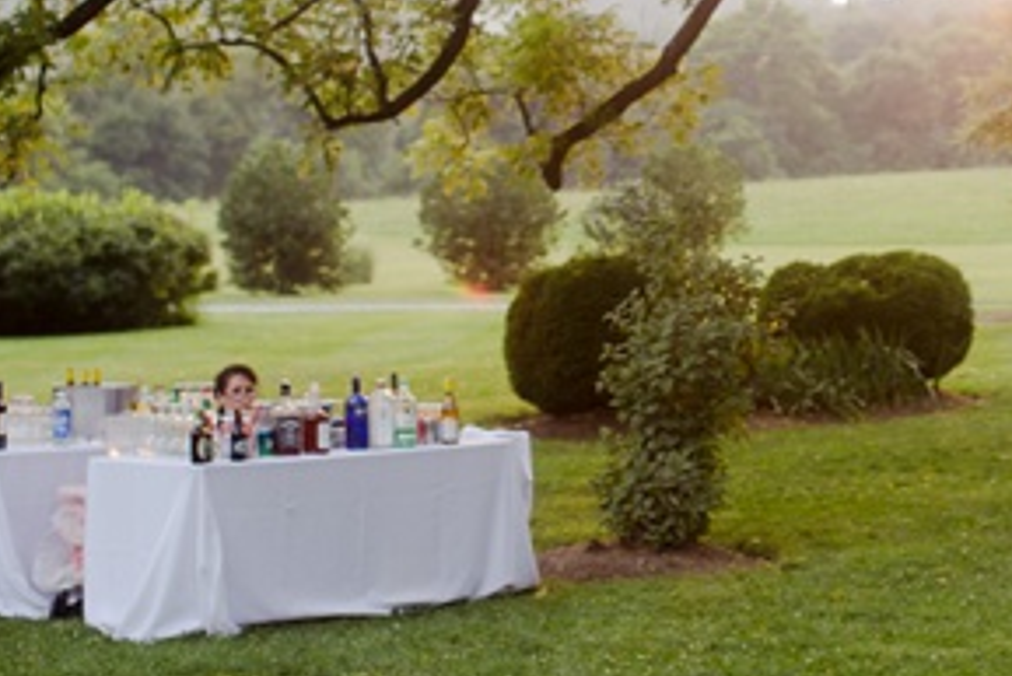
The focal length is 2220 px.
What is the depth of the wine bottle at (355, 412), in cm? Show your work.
Opposite edges: (357, 376), (357, 450)
True size ~ 34.5 cm
Size in pixels = 450 - 376 = 74 px
Depth = focal length * true size / size in pixels = 2220 * 34.5 / 74 = 1035.0 cm
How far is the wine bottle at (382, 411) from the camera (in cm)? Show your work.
Opposite edges: (382, 381), (382, 448)
True size ~ 31.8 cm
Size in pixels = 448 - 381 = 67 px
Depth = focal length * true size / size in pixels = 2220 * 31.8 / 67 = 1053.7 cm
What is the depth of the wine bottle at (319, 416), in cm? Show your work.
Opposite edges: (315, 380), (315, 453)
True size ~ 33.7 cm
Size in pixels = 453 - 380 = 73 px
Depth = focal length * true size / size in pixels = 2220 * 33.7 / 73 = 1024.8 cm
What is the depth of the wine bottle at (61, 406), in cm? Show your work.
Opposite edges: (66, 370), (64, 441)
True size ~ 36.2 cm
Size in pixels = sqrt((66 - 64)**2 + (441 - 370)**2) = 71 px
Depth = focal length * true size / size in pixels = 2220 * 36.2 / 71 = 1131.9 cm
